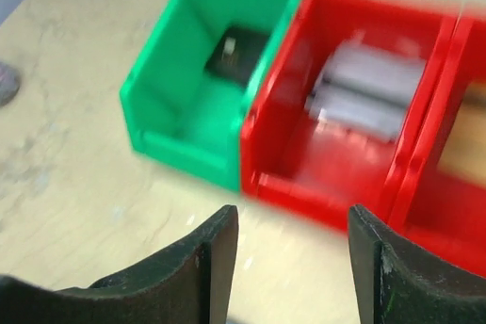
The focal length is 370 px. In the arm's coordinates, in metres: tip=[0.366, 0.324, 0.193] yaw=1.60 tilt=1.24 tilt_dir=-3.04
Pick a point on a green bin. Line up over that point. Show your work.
Green bin: pixel (186, 112)
Where the gripper would land: (340, 258)
Error right in the picture ≈ -0.150 m
Error up in the picture ≈ 0.151 m
Picture right, in the arm's axes = (cos(yaw), sin(yaw)) = (cos(1.60), sin(1.60)) = (-0.029, 1.000)
Picture up, in the arm's axes = (-sin(yaw), cos(yaw)) = (-1.000, -0.029)
Move = error right × picture right + error up × picture up = -0.150 × (-0.029, 1.000) + 0.151 × (-1.000, -0.029) = (-0.147, -0.154) m
Target = tip + move = (0.366, 0.324) + (-0.147, -0.154) = (0.219, 0.170) m
Length of the move = √((-0.147)² + (-0.154)²) = 0.213 m
Already lined up (within 0.02 m)? 0.213 ≥ 0.02, so no
